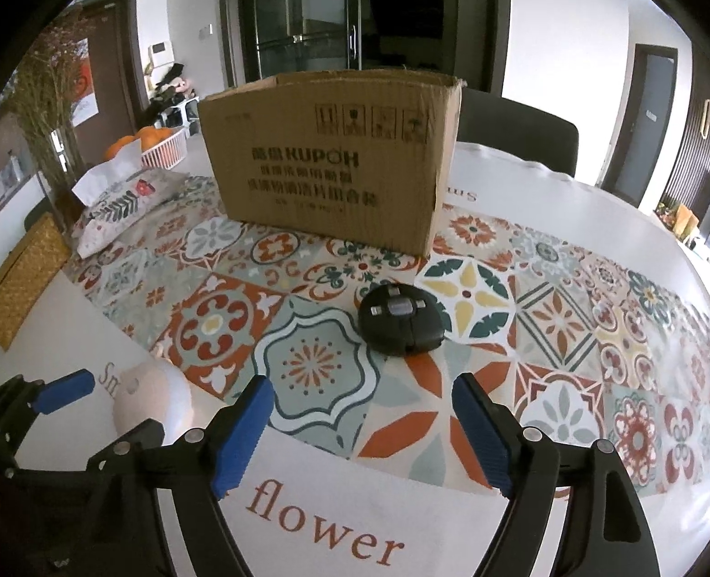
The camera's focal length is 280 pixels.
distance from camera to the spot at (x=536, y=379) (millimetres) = 163
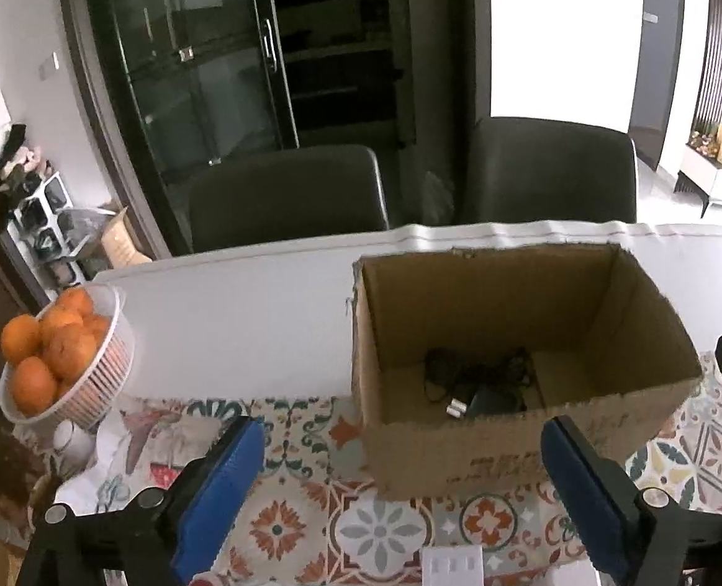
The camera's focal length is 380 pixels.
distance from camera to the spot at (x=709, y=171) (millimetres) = 1564
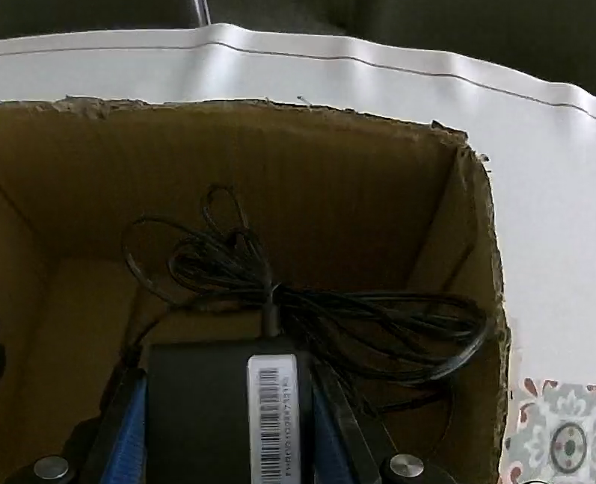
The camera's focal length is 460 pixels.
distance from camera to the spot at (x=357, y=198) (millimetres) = 177
